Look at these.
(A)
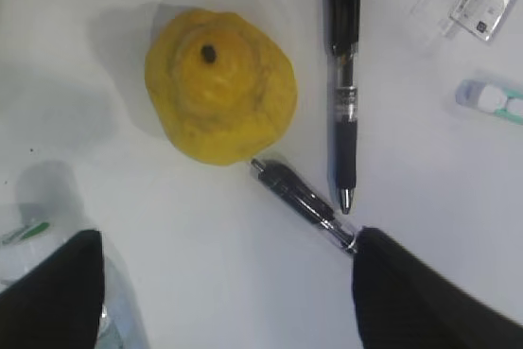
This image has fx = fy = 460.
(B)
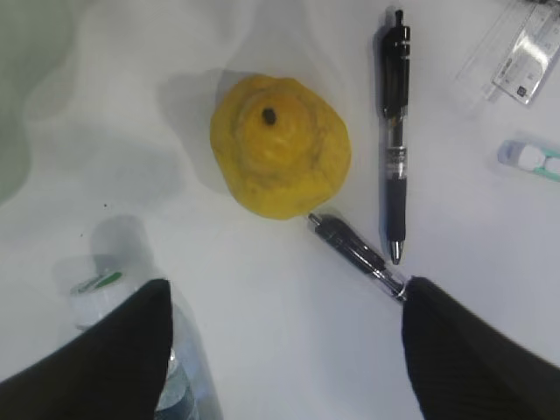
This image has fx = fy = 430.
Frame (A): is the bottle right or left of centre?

Left

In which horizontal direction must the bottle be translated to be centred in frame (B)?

Right

